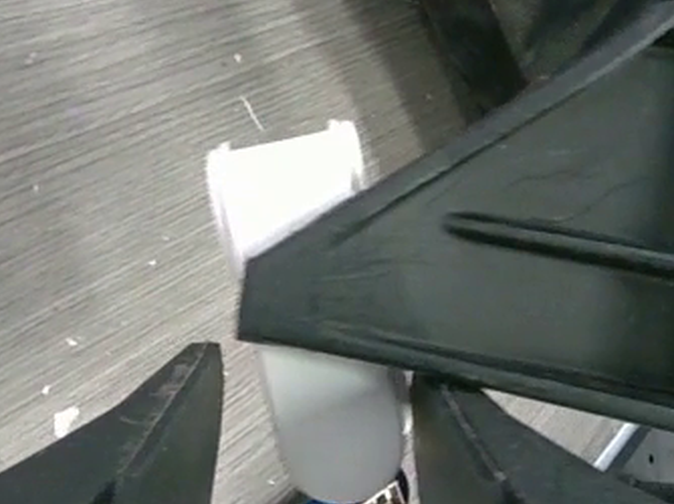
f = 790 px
Question: which one closer to camera, pixel (x=501, y=91) or pixel (x=291, y=388)?
Answer: Pixel (x=291, y=388)

Question: Which has the larger distance to the camera, pixel (x=598, y=202) or pixel (x=188, y=214)?
Answer: Pixel (x=188, y=214)

Question: the depth at pixel (x=408, y=224)?
Answer: 12.3 cm

Question: In terms of depth, which comes first from the camera: pixel (x=509, y=267) or pixel (x=55, y=95)?
Answer: Pixel (x=509, y=267)

